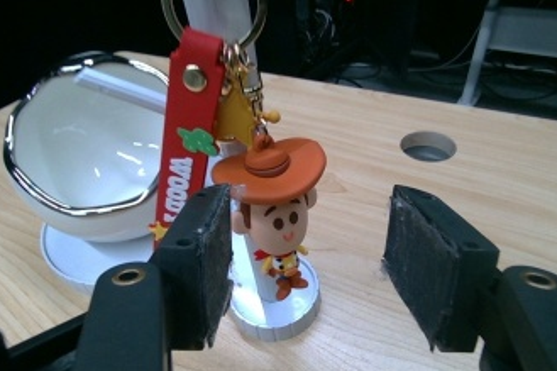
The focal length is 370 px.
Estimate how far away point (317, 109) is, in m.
0.416
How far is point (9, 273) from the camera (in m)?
0.288
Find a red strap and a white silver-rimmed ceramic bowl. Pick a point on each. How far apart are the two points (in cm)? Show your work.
Red strap: at (190, 104), depth ≈ 12.2 cm
White silver-rimmed ceramic bowl: at (82, 138), depth ≈ 28.9 cm
Gap across the image ≈ 12.8 cm
Depth gap = 28.9 − 12.2 = 16.7 cm
Total distance = √(gap across the image² + depth gap²) = √(12.8² + 16.7²) = 21.0 cm
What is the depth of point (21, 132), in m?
0.251
